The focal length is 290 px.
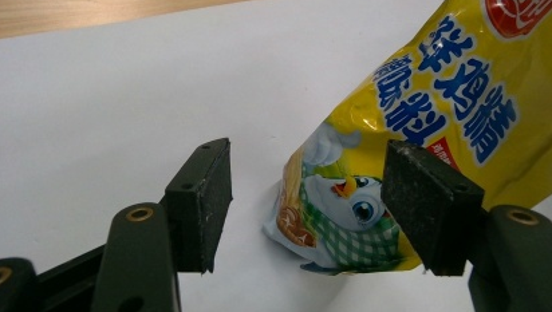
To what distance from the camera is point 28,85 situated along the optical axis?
204 mm

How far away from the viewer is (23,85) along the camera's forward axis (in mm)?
203

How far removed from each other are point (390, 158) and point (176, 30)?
0.828 feet

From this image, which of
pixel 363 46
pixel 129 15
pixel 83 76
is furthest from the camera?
pixel 363 46

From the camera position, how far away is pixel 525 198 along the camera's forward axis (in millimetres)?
88

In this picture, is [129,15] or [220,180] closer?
[220,180]

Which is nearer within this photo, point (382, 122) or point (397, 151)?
point (397, 151)

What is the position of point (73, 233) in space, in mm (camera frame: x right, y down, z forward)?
(-118, 45, 169)

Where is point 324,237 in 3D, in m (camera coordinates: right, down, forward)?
(0.027, 0.045, 0.160)

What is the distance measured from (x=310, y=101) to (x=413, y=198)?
21.4cm

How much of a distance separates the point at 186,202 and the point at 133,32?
9.58 inches

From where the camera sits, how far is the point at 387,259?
132mm

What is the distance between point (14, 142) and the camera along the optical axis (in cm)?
18.3

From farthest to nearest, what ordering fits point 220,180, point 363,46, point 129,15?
point 363,46
point 129,15
point 220,180

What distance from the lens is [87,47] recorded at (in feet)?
0.770

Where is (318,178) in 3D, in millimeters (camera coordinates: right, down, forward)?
(23, 12, 156)

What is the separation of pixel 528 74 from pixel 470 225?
0.065 m

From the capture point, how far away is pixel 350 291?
205 millimetres

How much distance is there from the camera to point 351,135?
14.7cm

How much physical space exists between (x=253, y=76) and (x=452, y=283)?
0.819ft

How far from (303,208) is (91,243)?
12.6 cm

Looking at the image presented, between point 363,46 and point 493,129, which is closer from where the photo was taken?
point 493,129

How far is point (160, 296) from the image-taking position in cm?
4.8
